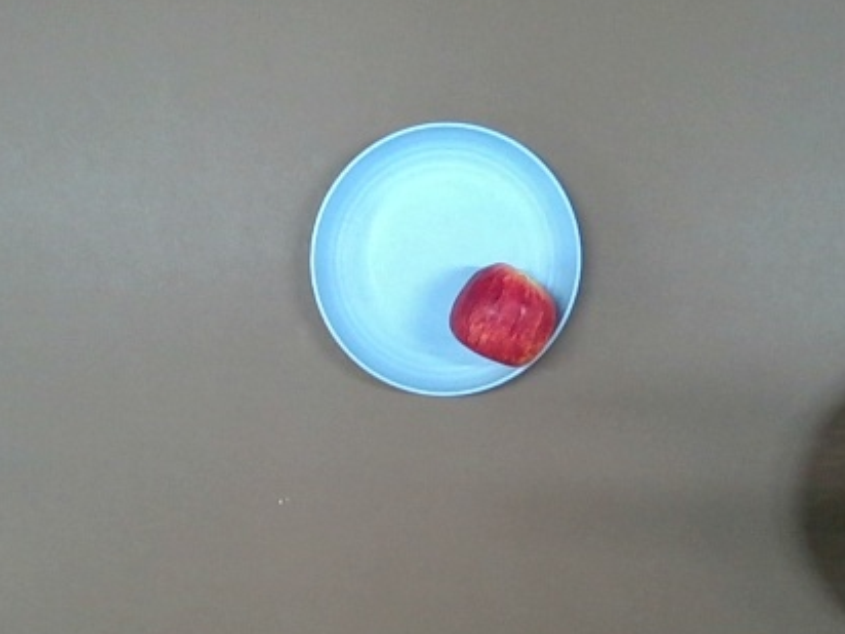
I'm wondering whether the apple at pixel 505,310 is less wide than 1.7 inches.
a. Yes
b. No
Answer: b
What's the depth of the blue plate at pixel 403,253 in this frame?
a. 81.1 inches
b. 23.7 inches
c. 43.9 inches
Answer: b
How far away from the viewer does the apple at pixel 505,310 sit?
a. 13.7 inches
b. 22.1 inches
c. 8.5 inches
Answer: b
